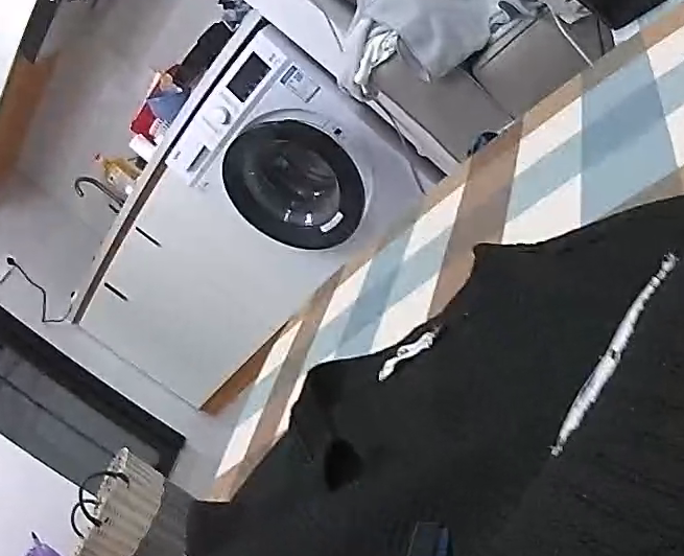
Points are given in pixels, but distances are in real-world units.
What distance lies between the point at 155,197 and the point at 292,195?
69.3cm

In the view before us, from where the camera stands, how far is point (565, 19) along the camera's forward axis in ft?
4.812

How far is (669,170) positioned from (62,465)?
3405 millimetres

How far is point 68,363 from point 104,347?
26.2cm

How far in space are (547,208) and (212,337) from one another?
2984 mm

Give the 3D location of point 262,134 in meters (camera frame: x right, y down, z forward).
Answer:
(-0.303, -0.526, 2.304)

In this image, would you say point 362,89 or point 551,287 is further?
point 362,89

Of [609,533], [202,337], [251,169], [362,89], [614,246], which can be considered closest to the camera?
[609,533]

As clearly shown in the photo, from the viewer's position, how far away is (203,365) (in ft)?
11.293

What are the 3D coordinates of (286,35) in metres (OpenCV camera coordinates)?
(-0.228, -0.856, 2.152)

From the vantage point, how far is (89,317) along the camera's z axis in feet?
11.399

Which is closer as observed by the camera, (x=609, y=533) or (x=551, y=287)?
(x=609, y=533)

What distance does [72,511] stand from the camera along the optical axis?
2231 millimetres

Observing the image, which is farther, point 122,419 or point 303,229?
point 122,419

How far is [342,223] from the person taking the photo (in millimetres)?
2414

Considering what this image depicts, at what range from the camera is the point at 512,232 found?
1.463ft

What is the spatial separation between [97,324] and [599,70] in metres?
3.411

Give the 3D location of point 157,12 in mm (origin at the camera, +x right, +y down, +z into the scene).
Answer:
(-950, -1304, 2858)

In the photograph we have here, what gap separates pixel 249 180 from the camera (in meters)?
2.501

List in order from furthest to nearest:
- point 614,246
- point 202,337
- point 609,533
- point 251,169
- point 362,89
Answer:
point 202,337 → point 251,169 → point 362,89 → point 614,246 → point 609,533

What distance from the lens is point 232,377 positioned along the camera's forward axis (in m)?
3.439

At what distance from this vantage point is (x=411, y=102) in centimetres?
185.1

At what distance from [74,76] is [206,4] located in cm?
91.0
